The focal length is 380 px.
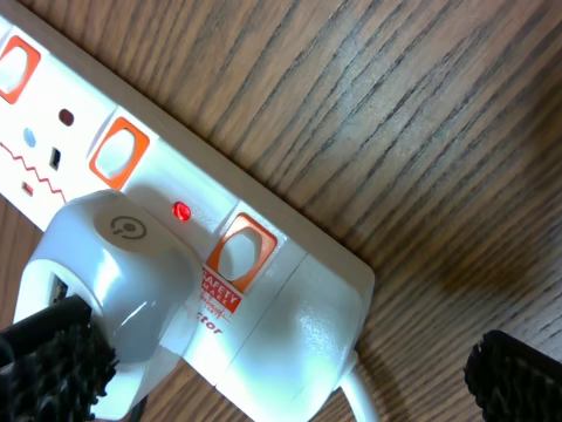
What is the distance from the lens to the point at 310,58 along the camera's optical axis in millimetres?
115

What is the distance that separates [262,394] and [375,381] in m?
0.041

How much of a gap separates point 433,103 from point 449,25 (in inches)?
0.79

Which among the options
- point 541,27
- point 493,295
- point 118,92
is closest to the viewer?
point 541,27

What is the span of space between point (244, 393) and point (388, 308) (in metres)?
0.057

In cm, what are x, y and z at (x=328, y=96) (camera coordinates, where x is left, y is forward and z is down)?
(-1.5, 11.6, -3.5)

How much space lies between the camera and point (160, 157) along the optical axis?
4.90 inches

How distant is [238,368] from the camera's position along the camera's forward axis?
0.128 m

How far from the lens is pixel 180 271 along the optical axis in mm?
110

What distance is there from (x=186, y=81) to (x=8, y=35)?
0.066 meters

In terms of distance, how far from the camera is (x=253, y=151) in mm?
132

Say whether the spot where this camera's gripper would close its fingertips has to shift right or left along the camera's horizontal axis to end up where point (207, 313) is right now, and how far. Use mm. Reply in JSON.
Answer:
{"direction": "left", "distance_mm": 28}

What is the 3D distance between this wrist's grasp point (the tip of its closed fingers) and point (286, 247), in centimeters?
3.0

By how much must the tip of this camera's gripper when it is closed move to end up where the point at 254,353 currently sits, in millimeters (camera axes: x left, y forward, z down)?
(12, 28, 11)

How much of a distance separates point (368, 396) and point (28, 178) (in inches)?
5.97

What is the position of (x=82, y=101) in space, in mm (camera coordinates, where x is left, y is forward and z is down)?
(67, 131, -37)

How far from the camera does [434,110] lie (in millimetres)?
103

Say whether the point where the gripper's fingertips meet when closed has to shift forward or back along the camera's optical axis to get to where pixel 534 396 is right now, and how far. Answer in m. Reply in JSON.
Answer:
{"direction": "back", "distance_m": 0.023}

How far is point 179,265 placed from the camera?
11.0 centimetres

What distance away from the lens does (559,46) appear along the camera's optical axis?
8.8 centimetres

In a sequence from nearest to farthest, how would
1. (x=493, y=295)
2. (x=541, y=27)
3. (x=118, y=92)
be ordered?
1. (x=541, y=27)
2. (x=493, y=295)
3. (x=118, y=92)

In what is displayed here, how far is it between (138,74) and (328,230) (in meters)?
0.092

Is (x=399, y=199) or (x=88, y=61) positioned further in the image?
(x=88, y=61)

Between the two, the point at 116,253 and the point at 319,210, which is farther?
the point at 319,210

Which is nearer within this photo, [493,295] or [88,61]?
[493,295]

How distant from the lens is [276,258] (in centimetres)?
11.4

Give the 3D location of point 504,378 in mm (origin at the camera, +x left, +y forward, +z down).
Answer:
(-50, 82, 37)
